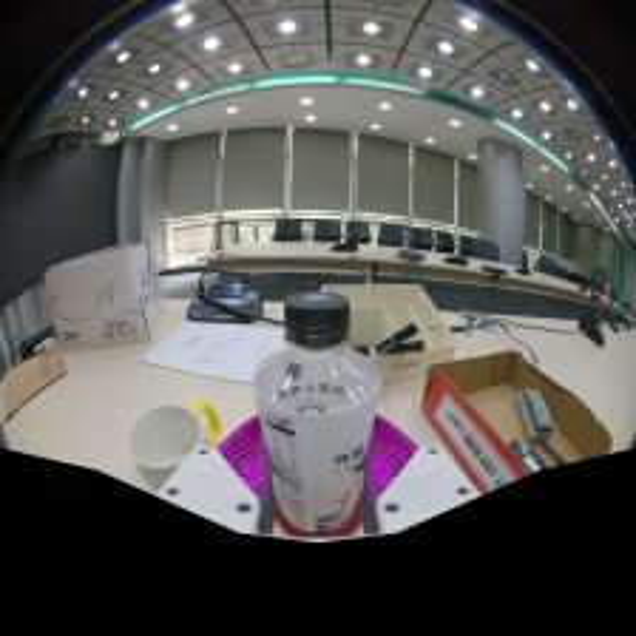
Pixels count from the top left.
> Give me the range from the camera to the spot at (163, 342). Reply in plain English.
47 centimeters.
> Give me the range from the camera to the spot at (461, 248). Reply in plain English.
510 centimeters.
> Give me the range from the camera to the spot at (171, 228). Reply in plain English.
432 centimeters.
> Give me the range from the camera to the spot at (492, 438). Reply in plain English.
18 centimeters.
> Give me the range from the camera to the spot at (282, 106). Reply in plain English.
288 centimeters.
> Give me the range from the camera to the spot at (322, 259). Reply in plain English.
165 centimeters.
